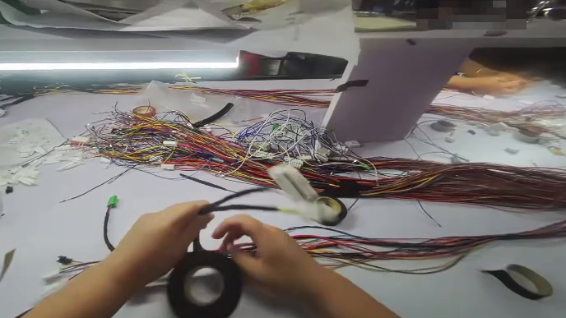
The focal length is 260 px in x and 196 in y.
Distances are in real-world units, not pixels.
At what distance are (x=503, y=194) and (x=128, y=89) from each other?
37.55 inches

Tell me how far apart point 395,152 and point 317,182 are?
24.7 cm

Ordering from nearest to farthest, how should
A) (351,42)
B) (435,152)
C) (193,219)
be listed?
(351,42)
(193,219)
(435,152)

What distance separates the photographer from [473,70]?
123.8cm

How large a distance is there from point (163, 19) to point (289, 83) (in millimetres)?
697

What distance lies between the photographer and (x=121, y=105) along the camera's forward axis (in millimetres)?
630

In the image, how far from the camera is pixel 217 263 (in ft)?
1.117

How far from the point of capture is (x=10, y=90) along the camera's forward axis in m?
0.594

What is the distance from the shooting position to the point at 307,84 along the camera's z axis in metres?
0.871

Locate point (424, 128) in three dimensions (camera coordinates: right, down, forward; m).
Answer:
(0.371, -0.120, 0.807)

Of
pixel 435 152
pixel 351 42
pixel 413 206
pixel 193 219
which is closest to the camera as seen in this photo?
pixel 351 42

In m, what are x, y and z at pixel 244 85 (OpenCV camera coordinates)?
(-0.116, -0.305, 0.784)

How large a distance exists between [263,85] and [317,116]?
0.281 m

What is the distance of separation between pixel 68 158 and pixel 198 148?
0.273 metres

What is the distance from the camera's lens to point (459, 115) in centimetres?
89.8

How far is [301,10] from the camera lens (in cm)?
34.2

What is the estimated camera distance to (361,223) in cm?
50.7

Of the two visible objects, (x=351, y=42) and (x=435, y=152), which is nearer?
(x=351, y=42)

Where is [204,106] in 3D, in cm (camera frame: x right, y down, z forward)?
(-21.3, -18.5, 67.7)

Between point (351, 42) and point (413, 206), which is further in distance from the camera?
point (413, 206)

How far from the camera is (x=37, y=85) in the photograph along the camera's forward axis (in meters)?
0.609

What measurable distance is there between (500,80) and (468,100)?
17.0cm
